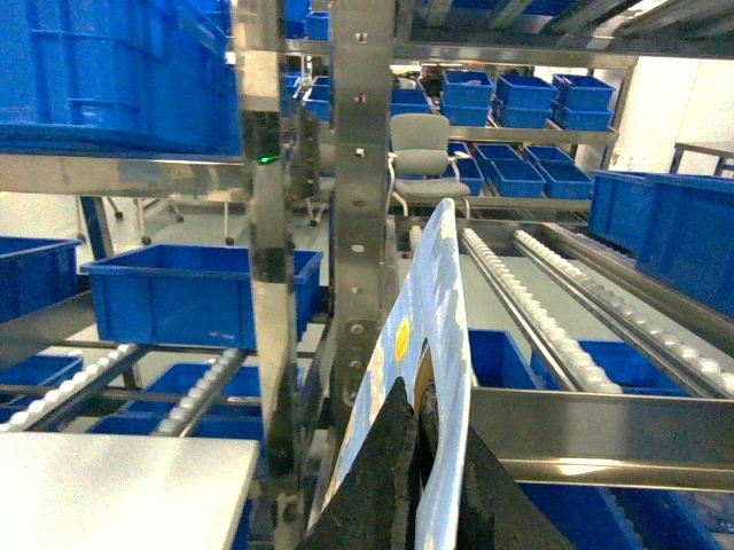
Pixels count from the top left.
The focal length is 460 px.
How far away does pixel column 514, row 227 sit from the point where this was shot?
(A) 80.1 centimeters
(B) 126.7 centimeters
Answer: B
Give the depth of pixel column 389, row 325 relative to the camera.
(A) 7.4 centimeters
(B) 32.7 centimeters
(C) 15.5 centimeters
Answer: C
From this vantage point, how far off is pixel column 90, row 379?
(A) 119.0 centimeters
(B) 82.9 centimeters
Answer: B
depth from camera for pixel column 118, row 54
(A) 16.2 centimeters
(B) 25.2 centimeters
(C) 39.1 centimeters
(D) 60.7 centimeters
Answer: C
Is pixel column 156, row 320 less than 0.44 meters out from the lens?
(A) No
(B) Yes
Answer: A
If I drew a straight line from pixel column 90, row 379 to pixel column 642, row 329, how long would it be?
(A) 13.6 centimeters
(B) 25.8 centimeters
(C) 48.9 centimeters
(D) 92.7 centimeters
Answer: D
